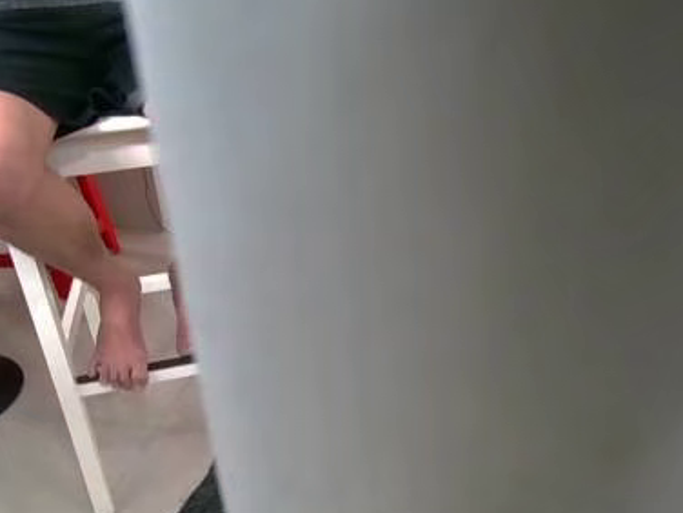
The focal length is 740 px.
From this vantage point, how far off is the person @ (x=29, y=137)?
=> 0.900m
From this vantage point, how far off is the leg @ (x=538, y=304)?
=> 0.044m
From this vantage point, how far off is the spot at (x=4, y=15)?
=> 0.897m
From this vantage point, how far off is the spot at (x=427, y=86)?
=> 0.041m
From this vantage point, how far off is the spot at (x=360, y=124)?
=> 0.043m
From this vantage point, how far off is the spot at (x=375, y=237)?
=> 0.045m
